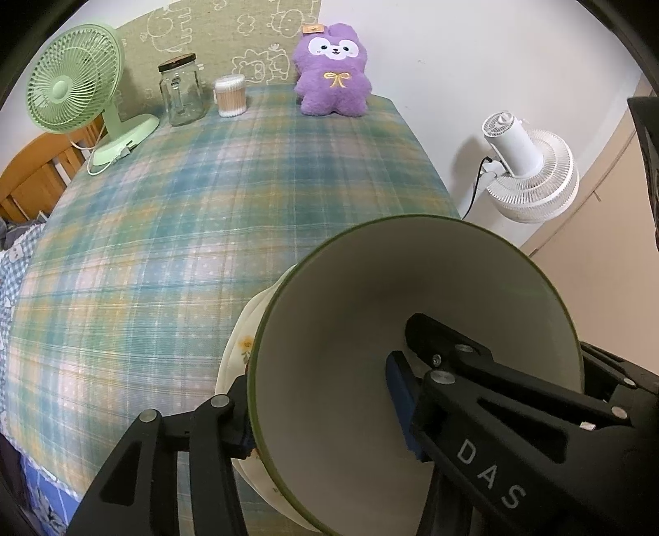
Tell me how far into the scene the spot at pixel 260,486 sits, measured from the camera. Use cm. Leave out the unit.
11.1

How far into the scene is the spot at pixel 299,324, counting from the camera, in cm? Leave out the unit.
8.9

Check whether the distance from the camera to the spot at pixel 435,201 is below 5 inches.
no

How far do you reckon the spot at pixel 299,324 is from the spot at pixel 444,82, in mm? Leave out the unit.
656

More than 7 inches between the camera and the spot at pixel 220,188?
yes

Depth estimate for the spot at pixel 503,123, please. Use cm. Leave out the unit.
36.3

